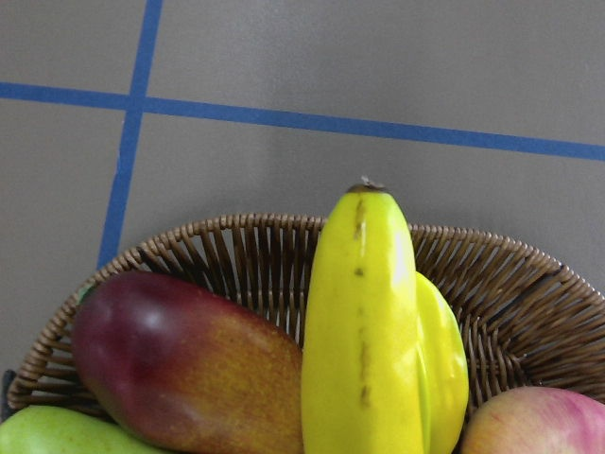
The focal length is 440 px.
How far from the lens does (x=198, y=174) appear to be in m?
0.260

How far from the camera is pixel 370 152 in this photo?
0.270 meters

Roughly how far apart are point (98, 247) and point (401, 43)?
22.6cm

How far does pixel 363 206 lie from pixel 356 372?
2.29 inches

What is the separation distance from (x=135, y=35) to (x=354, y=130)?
0.149 m

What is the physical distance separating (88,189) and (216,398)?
0.150 m

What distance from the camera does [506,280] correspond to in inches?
9.06

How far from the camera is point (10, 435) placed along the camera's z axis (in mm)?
169

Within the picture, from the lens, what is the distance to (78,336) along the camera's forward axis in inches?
7.11

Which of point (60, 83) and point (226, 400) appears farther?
point (60, 83)

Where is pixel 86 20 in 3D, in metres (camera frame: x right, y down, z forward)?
(-0.135, -0.128, 0.272)

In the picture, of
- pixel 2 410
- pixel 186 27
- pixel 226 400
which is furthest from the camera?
pixel 186 27

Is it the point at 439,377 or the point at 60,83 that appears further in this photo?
the point at 60,83

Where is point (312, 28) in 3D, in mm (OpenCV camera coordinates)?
(6, -127, 282)

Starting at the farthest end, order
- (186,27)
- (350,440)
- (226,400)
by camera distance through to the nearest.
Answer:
(186,27) > (226,400) > (350,440)

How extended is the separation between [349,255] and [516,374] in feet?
0.503

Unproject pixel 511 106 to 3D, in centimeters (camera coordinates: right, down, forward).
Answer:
(13.6, -7.7, 28.3)

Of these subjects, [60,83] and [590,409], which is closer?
[590,409]

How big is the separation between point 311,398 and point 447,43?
242 mm

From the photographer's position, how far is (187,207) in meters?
0.256

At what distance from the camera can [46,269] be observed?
0.244 meters

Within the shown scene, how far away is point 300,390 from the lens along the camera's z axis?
18.3 cm

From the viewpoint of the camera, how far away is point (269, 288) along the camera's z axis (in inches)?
9.40
